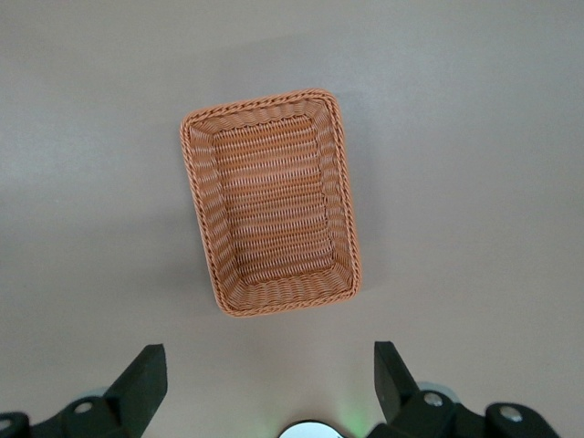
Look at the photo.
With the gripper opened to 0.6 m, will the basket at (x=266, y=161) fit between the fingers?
Yes.

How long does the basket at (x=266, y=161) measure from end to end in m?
0.336 m.

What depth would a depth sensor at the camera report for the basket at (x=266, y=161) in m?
0.593 m.

